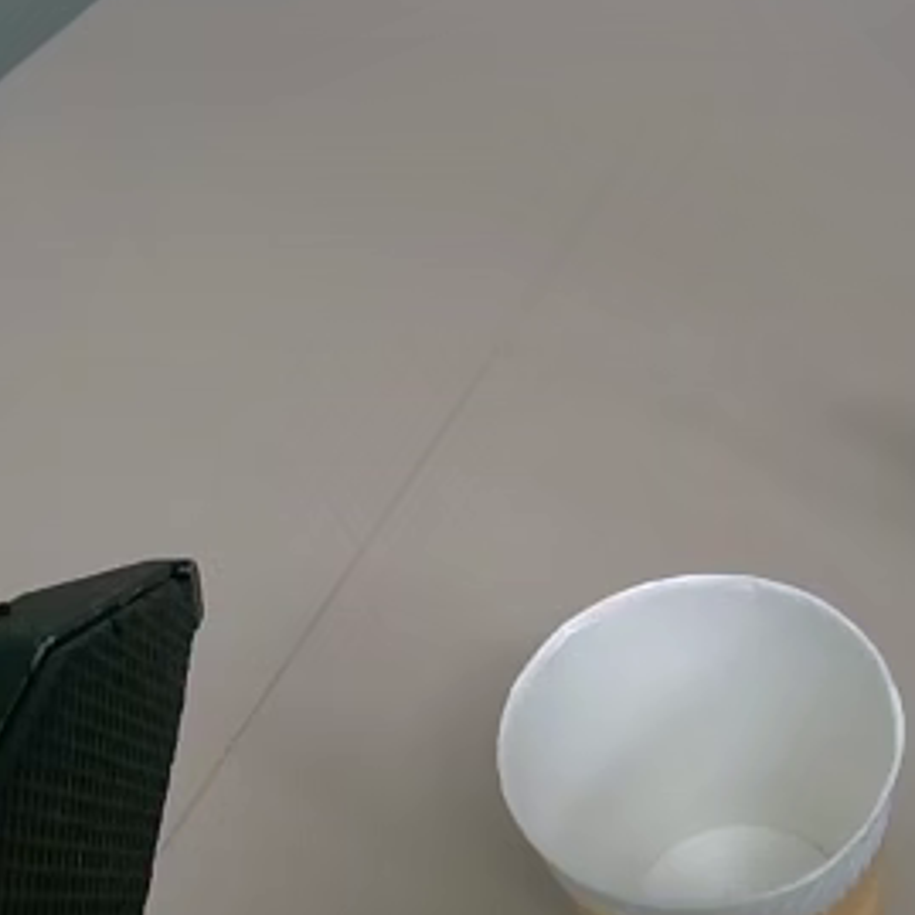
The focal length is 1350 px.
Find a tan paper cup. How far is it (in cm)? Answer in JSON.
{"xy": [705, 733], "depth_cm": 27.3}
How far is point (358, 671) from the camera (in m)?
0.370
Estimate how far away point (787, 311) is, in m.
0.424
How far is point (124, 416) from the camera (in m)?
0.469
